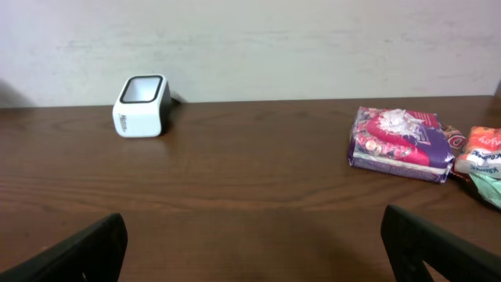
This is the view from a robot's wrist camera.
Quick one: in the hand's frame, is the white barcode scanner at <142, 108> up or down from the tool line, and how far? 0.064 m down
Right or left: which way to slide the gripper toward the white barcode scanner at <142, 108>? left
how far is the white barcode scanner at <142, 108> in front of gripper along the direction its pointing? roughly 0.356 m
